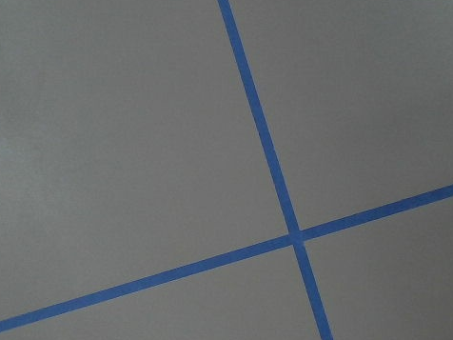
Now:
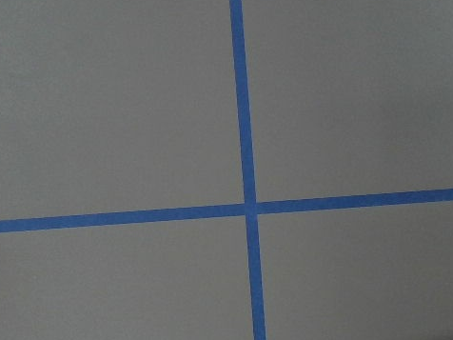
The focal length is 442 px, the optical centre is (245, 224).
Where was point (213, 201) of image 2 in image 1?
[261, 238]
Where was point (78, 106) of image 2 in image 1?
[126, 182]
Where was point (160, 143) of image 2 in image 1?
[202, 198]
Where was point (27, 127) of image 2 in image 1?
[86, 210]
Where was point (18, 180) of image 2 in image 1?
[87, 258]
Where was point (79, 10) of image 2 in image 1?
[110, 101]
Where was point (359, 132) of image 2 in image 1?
[379, 146]
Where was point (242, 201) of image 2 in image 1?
[286, 232]
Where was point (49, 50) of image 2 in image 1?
[92, 141]
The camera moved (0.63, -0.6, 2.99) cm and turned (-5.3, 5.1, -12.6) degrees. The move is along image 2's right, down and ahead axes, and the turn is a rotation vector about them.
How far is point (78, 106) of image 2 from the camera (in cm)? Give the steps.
In image 1: (126, 182)
Lens distortion: small
With the camera's turn undone = (126, 182) rotated by (5.3, -5.1, 12.6) degrees = (98, 108)
Parallax in x = 98 - 78 = 20 px
Pixels from centre = 98 - 245 = -147 px
Depth = (focal length × move right - pixels from centre × move ahead) / parallax = (442 × 0.63 - (-147) × 2.99) / 20 = (278.46 - (-439.53)) / 20 = 717.99 / 20 = 35.9 cm
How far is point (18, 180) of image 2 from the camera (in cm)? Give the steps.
In image 1: (87, 258)
Lens distortion: small
With the camera's turn undone = (87, 258) rotated by (5.3, -5.1, 12.6) degrees = (42, 177)
Parallax in x = 42 - 18 = 24 px
Pixels from centre = 42 - 245 = -203 px
Depth = (focal length × move right - pixels from centre × move ahead) / parallax = (442 × 0.63 - (-203) × 2.99) / 24 = (278.46 - (-606.97)) / 24 = 885.43 / 24 = 36.9 cm
